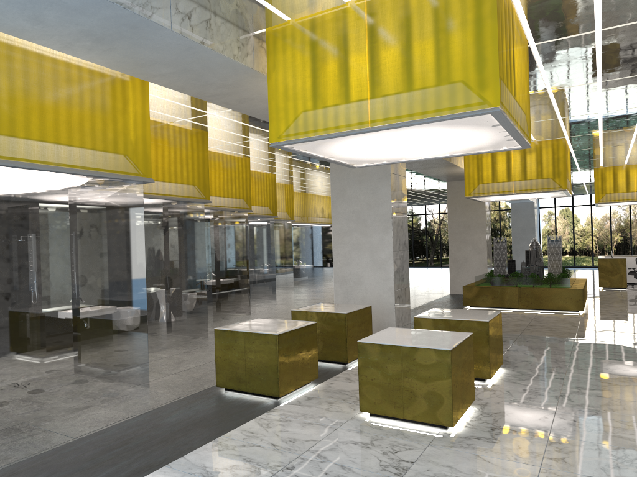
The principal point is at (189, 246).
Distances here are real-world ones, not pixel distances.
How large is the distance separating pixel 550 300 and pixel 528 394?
1161 cm

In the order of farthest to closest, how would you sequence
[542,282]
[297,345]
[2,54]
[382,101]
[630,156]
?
[630,156], [542,282], [297,345], [2,54], [382,101]

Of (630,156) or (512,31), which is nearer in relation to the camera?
(512,31)

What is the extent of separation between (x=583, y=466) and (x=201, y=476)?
14.3ft

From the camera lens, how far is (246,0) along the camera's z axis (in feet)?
23.3

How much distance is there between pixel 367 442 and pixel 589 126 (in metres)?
14.6

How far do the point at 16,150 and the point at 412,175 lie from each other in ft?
78.4

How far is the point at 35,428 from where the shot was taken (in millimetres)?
7850

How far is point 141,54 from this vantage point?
747 cm

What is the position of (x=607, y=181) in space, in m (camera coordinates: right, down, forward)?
(20.11, -3.16, 25.53)

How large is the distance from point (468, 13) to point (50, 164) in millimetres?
5978

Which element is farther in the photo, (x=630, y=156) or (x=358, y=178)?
(x=630, y=156)

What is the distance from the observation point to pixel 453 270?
82.9 feet

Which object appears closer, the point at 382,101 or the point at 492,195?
the point at 382,101

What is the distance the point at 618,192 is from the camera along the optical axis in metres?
25.3

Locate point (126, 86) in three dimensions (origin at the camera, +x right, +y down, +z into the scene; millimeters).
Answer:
(-1117, -2883, 9518)

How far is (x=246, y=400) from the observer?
8.99m

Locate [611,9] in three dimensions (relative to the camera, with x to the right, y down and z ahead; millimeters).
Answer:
(6117, -3435, 7685)

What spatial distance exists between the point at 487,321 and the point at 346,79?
17.4 ft

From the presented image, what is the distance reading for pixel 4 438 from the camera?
295 inches

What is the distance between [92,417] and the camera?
8.28 metres

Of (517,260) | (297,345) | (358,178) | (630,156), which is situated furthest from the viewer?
(517,260)

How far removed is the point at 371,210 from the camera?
13811 millimetres
